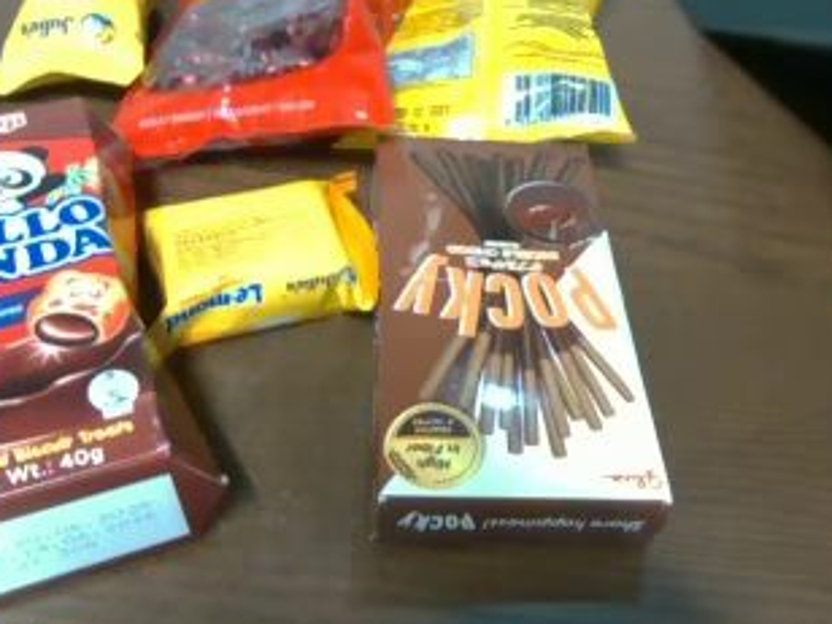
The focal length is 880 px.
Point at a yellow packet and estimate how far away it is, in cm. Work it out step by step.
Position in the image: (260, 252)
Edges: (160, 280), (373, 241)
Apparent size = sqrt((373 - 160)^2 + (280 - 241)^2) = 217 px
True size ≈ 6.5 cm
Distance = focal length * true size / apparent size = 880 * 6.5 / 217 = 26.4 cm
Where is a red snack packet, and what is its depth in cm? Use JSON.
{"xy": [266, 74], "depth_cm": 30.7}
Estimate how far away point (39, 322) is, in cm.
21.1
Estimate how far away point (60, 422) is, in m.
0.20
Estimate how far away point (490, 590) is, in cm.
23.0
